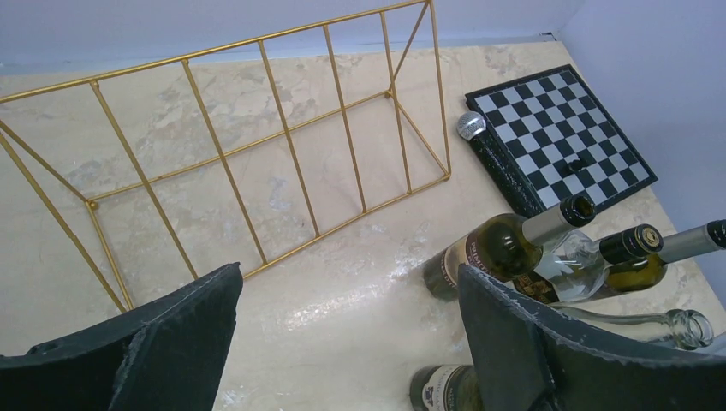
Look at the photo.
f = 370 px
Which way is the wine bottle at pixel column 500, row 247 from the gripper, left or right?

Right

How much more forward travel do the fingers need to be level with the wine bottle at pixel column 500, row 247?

~0.15 m

